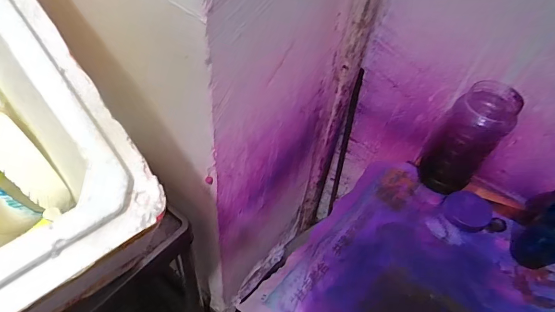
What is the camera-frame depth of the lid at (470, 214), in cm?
55.4
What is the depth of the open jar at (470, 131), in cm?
53.6
